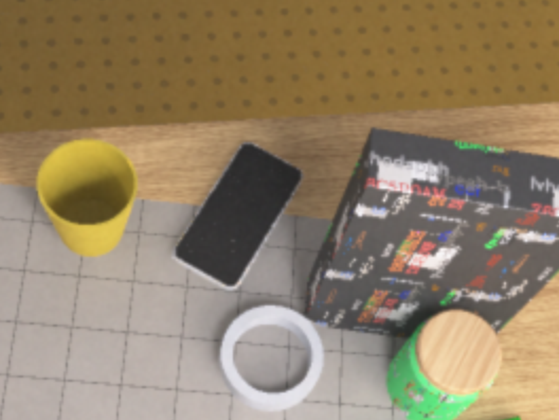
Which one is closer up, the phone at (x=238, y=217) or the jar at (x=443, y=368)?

the jar

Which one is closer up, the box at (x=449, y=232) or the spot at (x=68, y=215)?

the box at (x=449, y=232)

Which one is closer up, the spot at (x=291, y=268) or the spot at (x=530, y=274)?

the spot at (x=530, y=274)

